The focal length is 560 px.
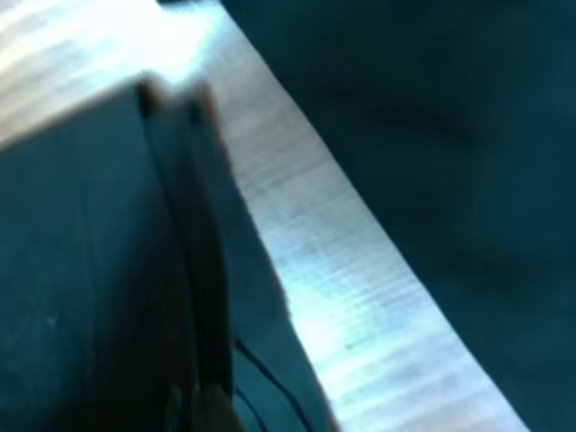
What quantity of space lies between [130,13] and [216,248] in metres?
0.07

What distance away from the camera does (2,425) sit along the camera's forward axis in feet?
0.66

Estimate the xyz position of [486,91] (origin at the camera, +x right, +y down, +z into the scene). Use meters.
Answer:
(0.049, -0.032, 0.154)

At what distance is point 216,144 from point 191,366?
3.02 inches

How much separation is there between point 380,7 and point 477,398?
0.429 ft

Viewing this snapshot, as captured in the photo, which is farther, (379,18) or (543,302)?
(543,302)

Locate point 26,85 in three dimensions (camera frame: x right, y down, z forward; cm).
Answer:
(-7.5, -3.8, 15.1)

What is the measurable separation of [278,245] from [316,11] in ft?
0.23

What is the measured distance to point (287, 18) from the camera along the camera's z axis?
144mm

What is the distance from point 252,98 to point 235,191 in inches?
1.12

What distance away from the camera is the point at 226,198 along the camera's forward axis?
167 millimetres

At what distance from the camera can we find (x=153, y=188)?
0.537 feet

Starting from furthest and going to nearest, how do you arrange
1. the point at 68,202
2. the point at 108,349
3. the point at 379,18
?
1. the point at 108,349
2. the point at 68,202
3. the point at 379,18

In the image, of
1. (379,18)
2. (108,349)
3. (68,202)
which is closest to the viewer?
(379,18)

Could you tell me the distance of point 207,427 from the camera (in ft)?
0.24

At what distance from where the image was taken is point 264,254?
17.6cm

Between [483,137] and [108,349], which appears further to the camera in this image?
[108,349]

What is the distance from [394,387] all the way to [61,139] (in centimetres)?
13.5

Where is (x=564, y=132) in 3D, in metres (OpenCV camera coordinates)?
(0.069, -0.021, 0.158)

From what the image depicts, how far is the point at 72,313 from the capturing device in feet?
0.59

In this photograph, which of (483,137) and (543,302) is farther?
(543,302)

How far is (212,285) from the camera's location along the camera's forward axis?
17.7cm

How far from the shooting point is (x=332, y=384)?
19.8cm
